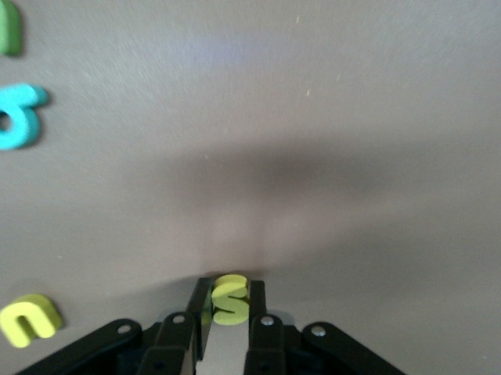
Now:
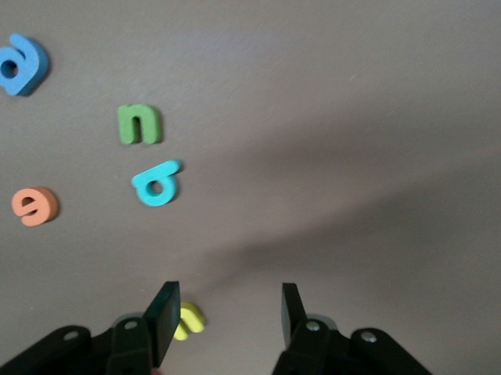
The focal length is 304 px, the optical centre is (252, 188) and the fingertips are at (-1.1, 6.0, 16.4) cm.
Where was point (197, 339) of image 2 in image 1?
[44, 346]
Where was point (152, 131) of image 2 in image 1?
[1, 35]
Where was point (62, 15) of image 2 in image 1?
out of view
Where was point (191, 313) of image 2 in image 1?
[41, 310]
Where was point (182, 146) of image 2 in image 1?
[53, 70]
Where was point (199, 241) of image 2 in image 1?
[66, 210]
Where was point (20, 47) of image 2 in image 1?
out of view
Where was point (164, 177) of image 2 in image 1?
[16, 108]
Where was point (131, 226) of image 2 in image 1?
out of view
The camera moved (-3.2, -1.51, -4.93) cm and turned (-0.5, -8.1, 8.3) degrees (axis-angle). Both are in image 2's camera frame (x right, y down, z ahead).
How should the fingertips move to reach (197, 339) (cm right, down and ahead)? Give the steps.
Same point in image 1: (44, 346)
Lens distortion: small
With the camera's turn undone = (44, 346) rotated by (0.5, 8.1, -8.3) degrees = (124, 354)
Shift in x = 124 − 197 = -73 px
Pixels from centre = 124 − 252 = -128 px
Depth = (focal length × move right − pixels from centre × move ahead) ÷ shift = (304 × (-3.2) − (-128) × (-4.93)) ÷ (-73) = (-972.8 − 631.04) ÷ (-73) = -1603.84 ÷ (-73) = 22.0 cm
Right of the camera = (x − centre x) × depth ÷ focal length = (197 − 252) × 22.0 ÷ 304 = -4.0 cm
Down from the camera = (y − centre y) × depth ÷ focal length = (339 − 188) × 22.0 ÷ 304 = 10.9 cm
From the fingertips = (right, down, depth) − fingertips = (-4.0, 10.9, 22.0) − (-1.1, 6.0, 16.4) = (-2.9, 4.9, 5.6) cm
Between the fingers? no
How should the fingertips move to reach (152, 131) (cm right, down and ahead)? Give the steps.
Same point in image 1: (1, 35)
Lens distortion: small
With the camera's turn undone = (1, 35) rotated by (0.5, 8.1, -8.3) degrees = (48, 79)
Shift in x = 48 − 152 = -104 px
Pixels from centre = 48 − 252 = -204 px
Depth = (focal length × move right − pixels from centre × move ahead) ÷ shift = (304 × (-3.2) − (-204) × (-4.93)) ÷ (-104) = (-972.8 − 1005.72) ÷ (-104) = -1978.52 ÷ (-104) = 19.0 cm
Right of the camera = (x − centre x) × depth ÷ focal length = (152 − 252) × 19.0 ÷ 304 = -6.2 cm
Down from the camera = (y − centre y) × depth ÷ focal length = (131 − 188) × 19.0 ÷ 304 = -3.6 cm
From the fingertips = (right, down, depth) − fingertips = (-6.2, -3.6, 19.0) − (-1.1, 6.0, 16.4) = (-5.1, -9.6, 2.6) cm
Between the fingers? no
